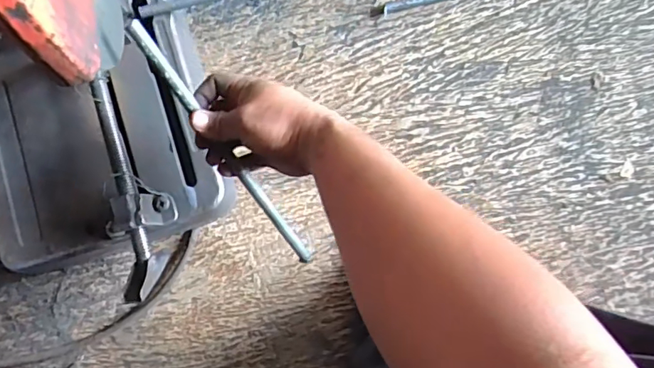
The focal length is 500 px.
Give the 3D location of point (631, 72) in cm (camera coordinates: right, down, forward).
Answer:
(37.4, -13.8, 64.2)

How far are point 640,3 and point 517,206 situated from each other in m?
0.31

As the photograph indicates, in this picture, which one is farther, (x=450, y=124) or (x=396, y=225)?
(x=450, y=124)

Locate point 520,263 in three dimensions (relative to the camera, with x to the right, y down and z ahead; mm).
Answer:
(93, 38, 253)

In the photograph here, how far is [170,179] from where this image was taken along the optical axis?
52.9 centimetres

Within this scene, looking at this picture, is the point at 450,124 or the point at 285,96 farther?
the point at 450,124

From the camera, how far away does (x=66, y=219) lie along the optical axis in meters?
0.52

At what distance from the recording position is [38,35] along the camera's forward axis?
0.788 feet

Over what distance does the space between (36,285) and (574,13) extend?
29.11 inches

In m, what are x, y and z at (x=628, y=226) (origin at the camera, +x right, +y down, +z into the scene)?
(0.355, 0.049, 0.625)

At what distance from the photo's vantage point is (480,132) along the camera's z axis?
24.79 inches

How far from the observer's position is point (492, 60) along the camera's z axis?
636 millimetres

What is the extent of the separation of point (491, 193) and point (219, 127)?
361mm

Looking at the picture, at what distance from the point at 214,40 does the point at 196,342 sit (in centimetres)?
36.7

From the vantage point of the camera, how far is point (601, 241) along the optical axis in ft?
2.03

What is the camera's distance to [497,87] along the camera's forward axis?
2.081 ft

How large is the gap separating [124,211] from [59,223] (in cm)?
11.1

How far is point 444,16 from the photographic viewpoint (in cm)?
63.8

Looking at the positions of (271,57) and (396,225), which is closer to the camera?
(396,225)

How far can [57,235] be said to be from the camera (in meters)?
0.52

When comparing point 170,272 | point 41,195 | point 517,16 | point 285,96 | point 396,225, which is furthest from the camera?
point 517,16

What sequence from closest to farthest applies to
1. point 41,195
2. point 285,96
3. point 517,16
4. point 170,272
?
point 285,96
point 41,195
point 170,272
point 517,16

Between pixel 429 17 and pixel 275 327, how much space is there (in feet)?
1.40
